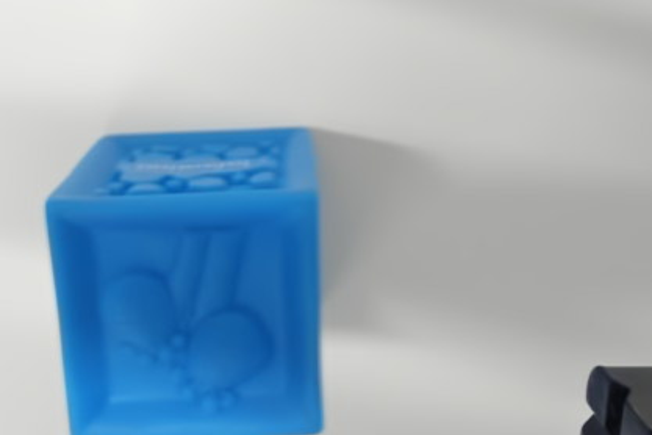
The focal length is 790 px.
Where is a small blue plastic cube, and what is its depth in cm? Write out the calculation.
Pixel: (183, 233)
Edges: (56, 291), (317, 280)
Size in pixels = sqrt((317 - 56)^2 + (291 - 280)^2) = 261 px
Actual size: about 5.3 cm
Distance = focal length * actual size / size in pixels = 790 * 5.3 / 261 = 16.0 cm
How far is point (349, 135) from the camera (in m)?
0.205
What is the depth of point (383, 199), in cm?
20.9
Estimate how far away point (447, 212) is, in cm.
21.0
